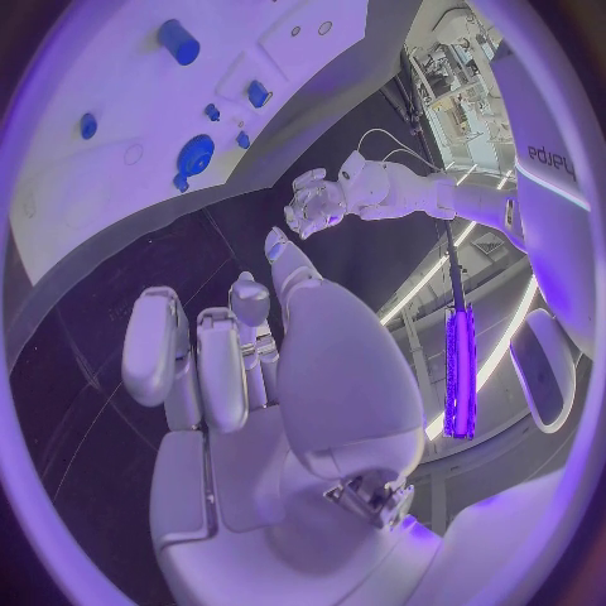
farther from lens, the point at (413, 341) or the point at (404, 268):
the point at (413, 341)
the point at (419, 237) z distance from camera:
1134 mm
3D distance between the point at (419, 237) and the point at (410, 237):
108 mm
